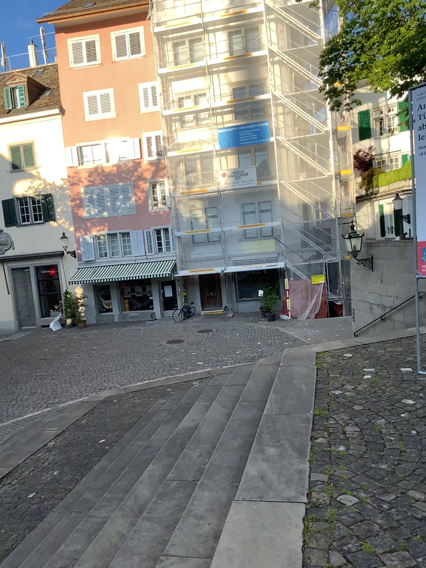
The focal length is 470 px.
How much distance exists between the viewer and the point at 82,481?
4.73m

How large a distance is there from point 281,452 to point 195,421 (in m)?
1.79

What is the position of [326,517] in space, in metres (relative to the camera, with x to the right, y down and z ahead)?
(0.53, 1.12, 2.22)

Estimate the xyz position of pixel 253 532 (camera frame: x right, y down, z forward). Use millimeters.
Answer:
(182, 1130, 2100)

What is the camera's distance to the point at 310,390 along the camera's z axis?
163 inches

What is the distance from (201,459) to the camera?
344 cm

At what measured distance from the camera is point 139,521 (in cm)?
295

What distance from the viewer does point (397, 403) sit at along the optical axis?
11.9 ft

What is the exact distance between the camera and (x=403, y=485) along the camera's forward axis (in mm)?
2447

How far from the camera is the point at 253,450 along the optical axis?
9.83 ft

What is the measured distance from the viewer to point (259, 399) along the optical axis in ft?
14.1

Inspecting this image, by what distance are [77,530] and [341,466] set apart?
1985mm

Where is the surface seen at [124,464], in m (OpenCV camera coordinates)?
(-0.84, 1.77, 4.52)

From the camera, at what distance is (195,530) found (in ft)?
7.91
